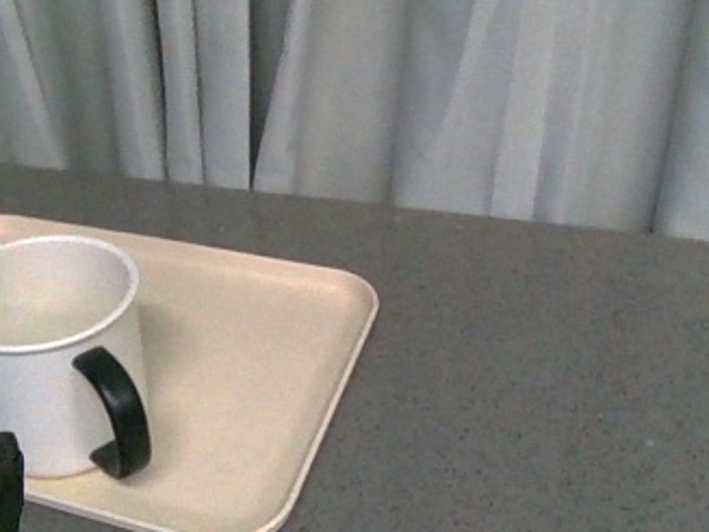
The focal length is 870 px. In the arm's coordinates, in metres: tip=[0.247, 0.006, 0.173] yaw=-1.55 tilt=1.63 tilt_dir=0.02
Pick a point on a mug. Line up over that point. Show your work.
Mug: at (37, 318)
Spot straight below the gripper: below the image
Error right in the image ≈ -0.156 m
Error up in the image ≈ 0.317 m
Image right, in the arm's axes = (cos(yaw), sin(yaw)) = (cos(-1.55), sin(-1.55)) = (0.021, -1.000)
Image up, in the arm's axes = (-sin(yaw), cos(yaw)) = (1.000, 0.021)
Move = error right × image right + error up × image up = -0.156 × (0.021, -1.000) + 0.317 × (1.000, 0.021) = (0.314, 0.163) m
Target = tip + move = (0.247, 0.006) + (0.314, 0.163) = (0.561, 0.169) m
Length of the move = √(0.314² + 0.163²) = 0.354 m
Already lined up (within 0.02 m)? 0.354 ≥ 0.02, so no
